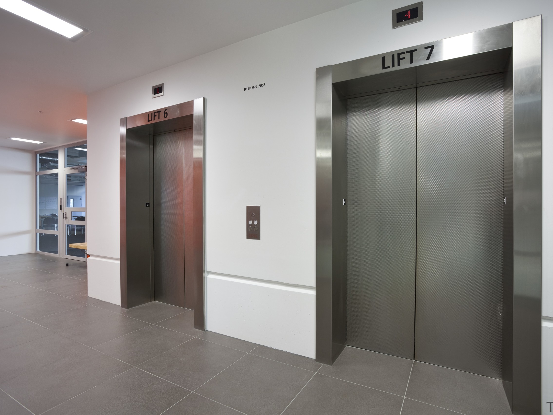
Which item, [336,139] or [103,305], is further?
[103,305]

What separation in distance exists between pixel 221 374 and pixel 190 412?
48cm

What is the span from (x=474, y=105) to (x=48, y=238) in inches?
456

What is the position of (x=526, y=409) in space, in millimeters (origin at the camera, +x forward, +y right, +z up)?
(1954, 1748, -1407)

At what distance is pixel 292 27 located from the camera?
2.87 m

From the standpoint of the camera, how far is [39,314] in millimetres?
4035

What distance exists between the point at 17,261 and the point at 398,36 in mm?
10264

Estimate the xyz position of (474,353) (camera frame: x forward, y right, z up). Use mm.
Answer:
(2449, 1726, -1266)

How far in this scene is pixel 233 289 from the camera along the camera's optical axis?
3268 millimetres

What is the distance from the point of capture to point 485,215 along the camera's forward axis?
7.90ft

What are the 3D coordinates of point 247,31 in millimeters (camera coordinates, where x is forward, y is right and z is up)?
(3016, -296, 1842)

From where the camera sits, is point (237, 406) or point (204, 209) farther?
point (204, 209)

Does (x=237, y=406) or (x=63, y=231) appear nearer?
(x=237, y=406)

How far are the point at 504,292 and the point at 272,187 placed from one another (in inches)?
88.1

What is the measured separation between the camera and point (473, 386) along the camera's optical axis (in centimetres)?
228

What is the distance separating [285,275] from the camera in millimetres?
2926

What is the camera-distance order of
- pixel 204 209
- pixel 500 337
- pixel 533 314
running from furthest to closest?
pixel 204 209, pixel 500 337, pixel 533 314

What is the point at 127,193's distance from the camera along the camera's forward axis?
13.8 feet

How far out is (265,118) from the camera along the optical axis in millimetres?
3038

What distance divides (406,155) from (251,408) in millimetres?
2496

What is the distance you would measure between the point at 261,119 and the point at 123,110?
245cm

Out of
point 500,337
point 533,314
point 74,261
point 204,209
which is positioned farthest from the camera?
point 74,261

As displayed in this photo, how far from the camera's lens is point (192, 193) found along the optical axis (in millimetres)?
4163
